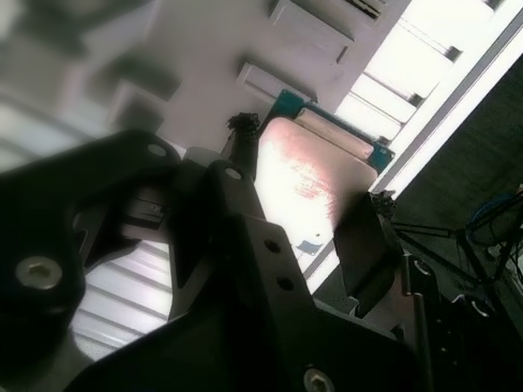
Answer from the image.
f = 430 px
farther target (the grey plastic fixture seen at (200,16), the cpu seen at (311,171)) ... The grey plastic fixture.
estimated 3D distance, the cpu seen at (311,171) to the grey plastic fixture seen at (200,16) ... 191 mm.
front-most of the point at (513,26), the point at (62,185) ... The point at (62,185).
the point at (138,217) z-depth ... 105 mm.
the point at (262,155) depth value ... 141 mm.
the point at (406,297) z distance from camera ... 101 mm.
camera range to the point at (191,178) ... 110 mm.
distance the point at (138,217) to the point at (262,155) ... 51 mm.
